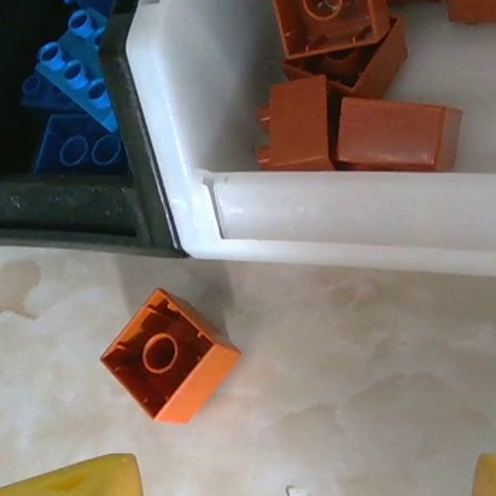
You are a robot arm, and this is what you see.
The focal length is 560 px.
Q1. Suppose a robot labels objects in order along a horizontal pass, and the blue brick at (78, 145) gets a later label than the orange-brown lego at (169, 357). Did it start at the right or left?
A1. Right.

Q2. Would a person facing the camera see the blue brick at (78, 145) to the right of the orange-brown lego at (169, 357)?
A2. Yes.

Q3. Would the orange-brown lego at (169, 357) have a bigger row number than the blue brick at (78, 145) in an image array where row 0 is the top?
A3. Yes.

